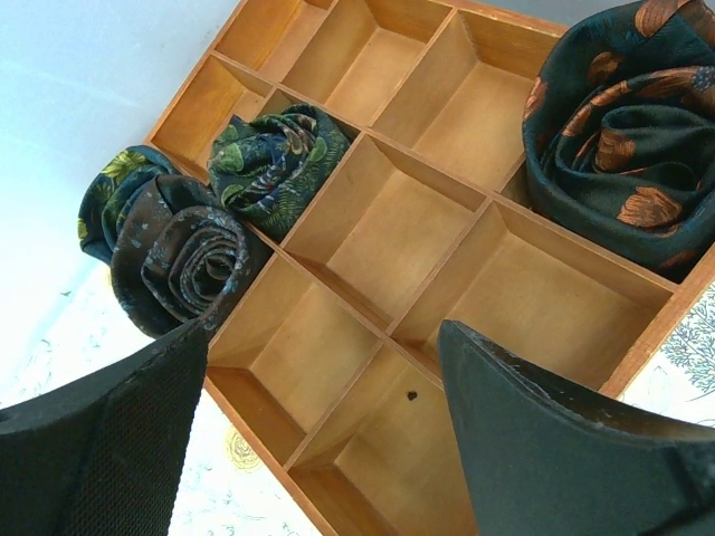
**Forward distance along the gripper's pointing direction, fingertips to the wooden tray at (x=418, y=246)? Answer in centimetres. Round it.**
Approximately 11 centimetres.

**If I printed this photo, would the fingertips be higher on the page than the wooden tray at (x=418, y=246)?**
No.

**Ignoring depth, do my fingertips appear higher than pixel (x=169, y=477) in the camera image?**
Yes.

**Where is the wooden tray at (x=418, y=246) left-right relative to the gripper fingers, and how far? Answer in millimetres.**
55 millimetres to the right, approximately.

